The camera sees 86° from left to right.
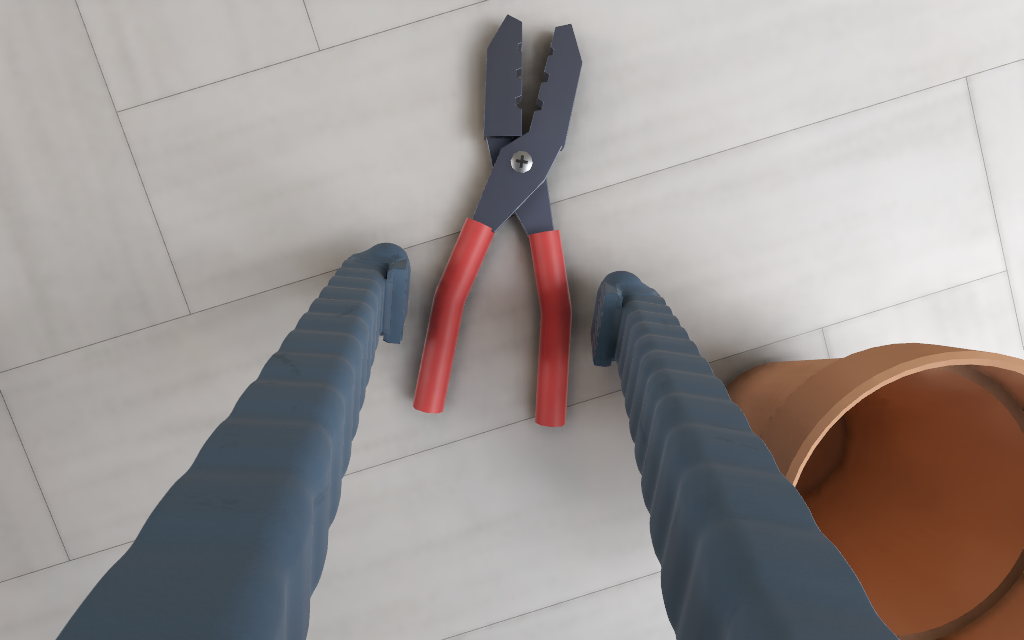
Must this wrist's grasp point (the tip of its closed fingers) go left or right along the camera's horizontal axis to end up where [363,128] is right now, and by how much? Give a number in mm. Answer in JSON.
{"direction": "left", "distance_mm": 79}

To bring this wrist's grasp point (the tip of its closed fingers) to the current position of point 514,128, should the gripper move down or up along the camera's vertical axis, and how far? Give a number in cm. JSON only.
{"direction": "up", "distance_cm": 9.5}

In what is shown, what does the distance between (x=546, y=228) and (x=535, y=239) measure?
0.011 m

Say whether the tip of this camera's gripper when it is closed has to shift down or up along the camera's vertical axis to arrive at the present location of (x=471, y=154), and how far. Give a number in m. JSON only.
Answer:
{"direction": "up", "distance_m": 0.085}

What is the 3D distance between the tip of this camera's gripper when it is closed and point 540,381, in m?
0.053

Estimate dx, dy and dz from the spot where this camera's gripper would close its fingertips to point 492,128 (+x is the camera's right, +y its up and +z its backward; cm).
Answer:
(-0.5, 9.5, 0.0)

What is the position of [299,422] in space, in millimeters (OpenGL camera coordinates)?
(-43, -21, -112)

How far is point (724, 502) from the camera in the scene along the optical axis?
10.3 cm

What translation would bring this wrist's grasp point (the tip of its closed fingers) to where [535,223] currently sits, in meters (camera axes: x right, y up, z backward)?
(0.019, 0.045, -0.012)

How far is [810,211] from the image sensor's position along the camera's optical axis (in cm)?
32.9

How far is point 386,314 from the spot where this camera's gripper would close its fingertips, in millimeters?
66

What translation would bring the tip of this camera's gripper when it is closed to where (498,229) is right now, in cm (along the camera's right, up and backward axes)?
(-0.3, 4.3, -2.0)

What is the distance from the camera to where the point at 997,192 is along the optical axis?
13.06 inches

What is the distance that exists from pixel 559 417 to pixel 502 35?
213 mm

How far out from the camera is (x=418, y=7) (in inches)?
12.19

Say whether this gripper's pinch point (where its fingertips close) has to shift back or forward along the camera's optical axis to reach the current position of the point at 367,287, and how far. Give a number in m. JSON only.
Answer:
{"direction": "back", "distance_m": 0.072}

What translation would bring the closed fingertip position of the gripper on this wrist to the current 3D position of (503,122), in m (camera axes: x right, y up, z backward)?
(0.001, 0.098, 0.000)

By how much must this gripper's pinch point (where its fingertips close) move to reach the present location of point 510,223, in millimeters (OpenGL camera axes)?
(4, 47, -20)

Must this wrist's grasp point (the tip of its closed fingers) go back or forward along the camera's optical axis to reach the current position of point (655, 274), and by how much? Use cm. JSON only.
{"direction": "forward", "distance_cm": 2.6}
